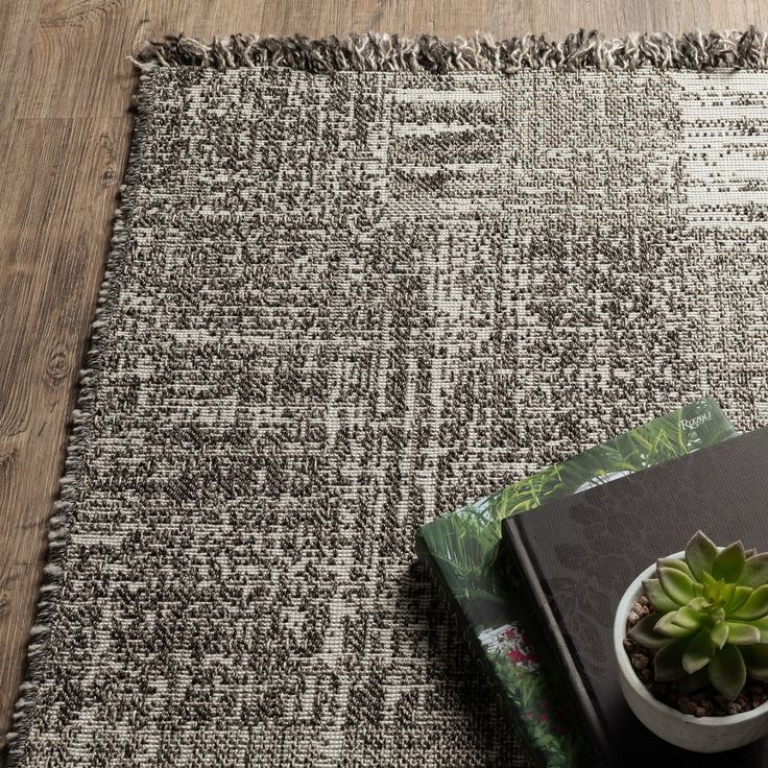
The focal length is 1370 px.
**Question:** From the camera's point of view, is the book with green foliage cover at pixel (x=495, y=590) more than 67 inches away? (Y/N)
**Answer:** N

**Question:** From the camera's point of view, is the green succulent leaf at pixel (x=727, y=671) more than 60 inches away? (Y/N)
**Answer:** N

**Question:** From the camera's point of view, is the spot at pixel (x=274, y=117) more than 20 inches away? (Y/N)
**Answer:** Y

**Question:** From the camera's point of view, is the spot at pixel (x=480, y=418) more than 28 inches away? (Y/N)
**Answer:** Y

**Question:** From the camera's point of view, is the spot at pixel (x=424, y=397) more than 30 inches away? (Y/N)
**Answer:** Y

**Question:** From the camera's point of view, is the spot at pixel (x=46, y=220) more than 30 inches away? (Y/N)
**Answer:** Y

